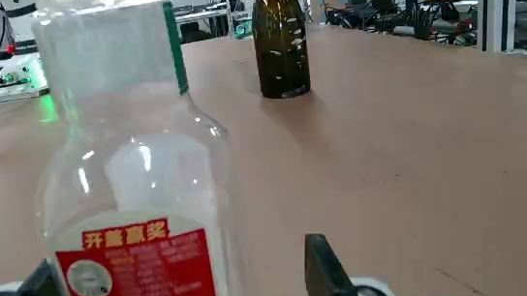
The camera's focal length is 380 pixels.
**Question:** Distance from the end of the fingers to the red-and-white label, please.
**Answer:** 5.7 cm

